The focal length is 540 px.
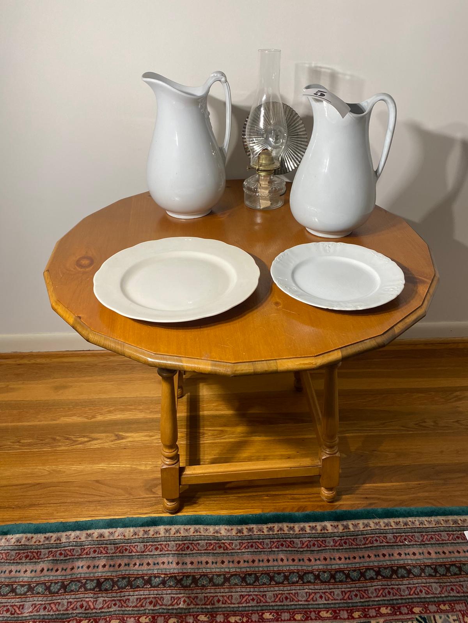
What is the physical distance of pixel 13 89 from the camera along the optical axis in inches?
58.7

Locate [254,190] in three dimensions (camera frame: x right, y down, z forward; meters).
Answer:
(0.05, -0.31, 1.37)

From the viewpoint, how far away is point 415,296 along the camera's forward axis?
102 cm

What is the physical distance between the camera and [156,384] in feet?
5.77

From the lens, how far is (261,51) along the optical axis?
51.0 inches

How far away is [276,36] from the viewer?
1429mm

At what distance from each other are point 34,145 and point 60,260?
0.61 m

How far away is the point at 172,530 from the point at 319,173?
2.92 feet

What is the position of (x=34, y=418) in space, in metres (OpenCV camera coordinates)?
(-0.60, 0.32, 1.62)

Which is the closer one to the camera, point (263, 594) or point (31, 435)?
point (263, 594)

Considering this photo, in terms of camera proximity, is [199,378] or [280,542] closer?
[280,542]

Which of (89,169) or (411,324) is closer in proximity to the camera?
(411,324)

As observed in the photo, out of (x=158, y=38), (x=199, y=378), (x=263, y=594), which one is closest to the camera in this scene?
(x=263, y=594)

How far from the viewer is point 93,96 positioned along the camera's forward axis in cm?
150

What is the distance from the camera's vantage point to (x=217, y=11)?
1396mm

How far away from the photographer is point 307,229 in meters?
1.25

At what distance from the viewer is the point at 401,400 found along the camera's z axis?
1688 mm

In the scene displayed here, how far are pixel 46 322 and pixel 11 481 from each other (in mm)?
608

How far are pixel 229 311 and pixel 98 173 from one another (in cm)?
86

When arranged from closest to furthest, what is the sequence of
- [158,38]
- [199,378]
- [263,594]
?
[263,594] < [158,38] < [199,378]

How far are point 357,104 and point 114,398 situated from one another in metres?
1.11

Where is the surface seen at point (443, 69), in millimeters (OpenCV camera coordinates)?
(589, -683, 1515)

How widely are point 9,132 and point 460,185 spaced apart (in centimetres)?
138
